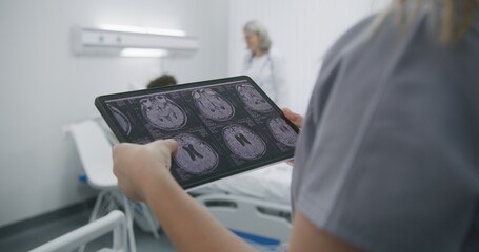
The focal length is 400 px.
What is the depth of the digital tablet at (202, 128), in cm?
78.1
